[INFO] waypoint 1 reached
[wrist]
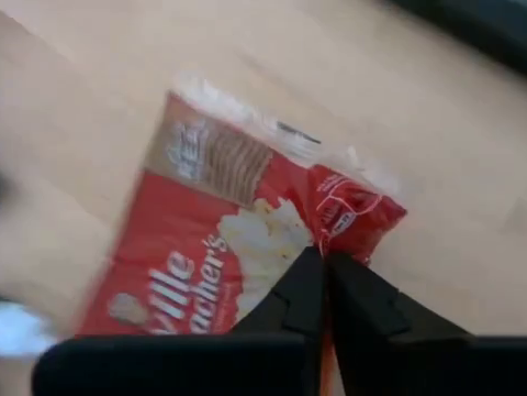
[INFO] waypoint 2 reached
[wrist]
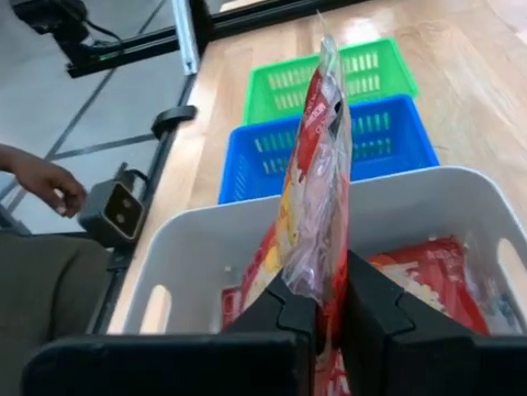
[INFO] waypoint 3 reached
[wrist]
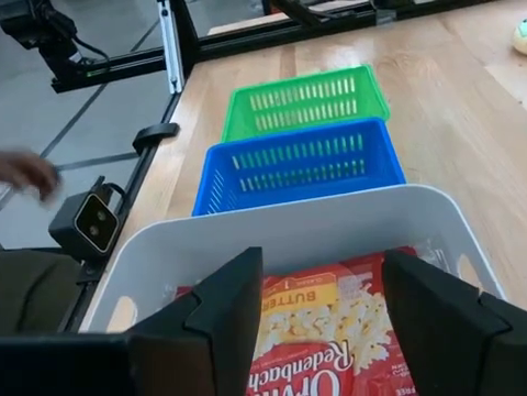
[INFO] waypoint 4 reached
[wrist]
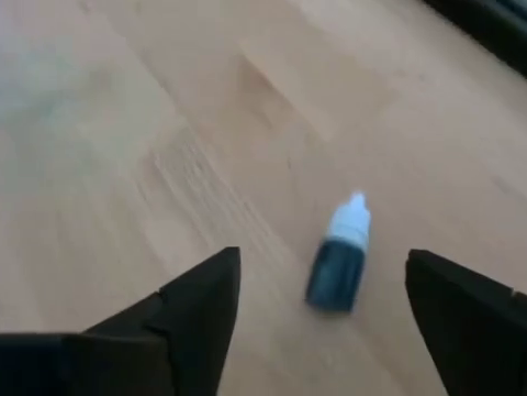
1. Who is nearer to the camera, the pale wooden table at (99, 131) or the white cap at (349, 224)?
the white cap
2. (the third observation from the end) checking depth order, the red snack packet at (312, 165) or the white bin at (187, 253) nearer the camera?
the red snack packet
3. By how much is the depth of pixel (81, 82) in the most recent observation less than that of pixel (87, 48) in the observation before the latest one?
52.3 cm
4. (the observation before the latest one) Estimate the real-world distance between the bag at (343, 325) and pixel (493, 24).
52.9 cm
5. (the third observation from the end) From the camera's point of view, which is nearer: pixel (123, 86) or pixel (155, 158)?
pixel (155, 158)
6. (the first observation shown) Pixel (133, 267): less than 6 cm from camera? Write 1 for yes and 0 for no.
0
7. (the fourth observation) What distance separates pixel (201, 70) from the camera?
19.6 cm
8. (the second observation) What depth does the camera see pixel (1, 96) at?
328.8 cm
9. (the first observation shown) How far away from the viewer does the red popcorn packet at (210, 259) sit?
14.0 cm
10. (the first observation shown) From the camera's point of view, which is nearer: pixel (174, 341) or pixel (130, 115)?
pixel (174, 341)
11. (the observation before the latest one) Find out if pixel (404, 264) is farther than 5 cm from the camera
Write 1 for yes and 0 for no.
1
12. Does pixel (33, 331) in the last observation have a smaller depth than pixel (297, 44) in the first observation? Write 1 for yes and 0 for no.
1
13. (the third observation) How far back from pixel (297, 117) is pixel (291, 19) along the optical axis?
21.9 cm
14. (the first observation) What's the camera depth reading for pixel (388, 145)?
15.2 cm
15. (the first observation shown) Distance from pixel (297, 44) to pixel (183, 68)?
5.6 cm
